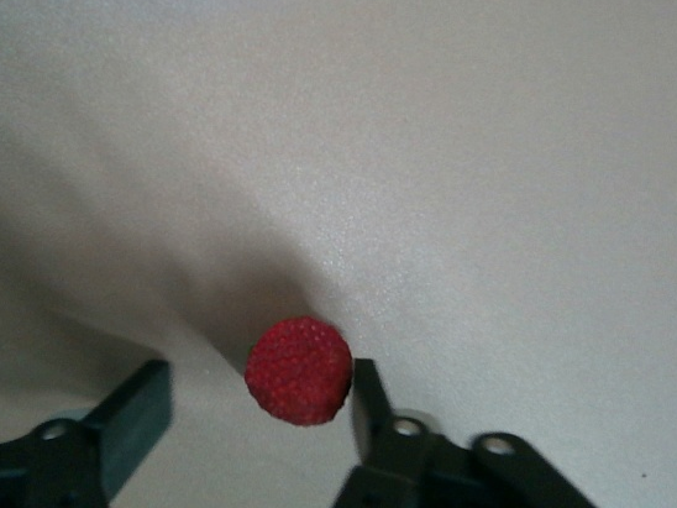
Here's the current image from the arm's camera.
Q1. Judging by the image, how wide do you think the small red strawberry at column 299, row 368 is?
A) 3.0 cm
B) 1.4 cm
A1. A

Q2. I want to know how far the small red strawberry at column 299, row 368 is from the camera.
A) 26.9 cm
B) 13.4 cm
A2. B

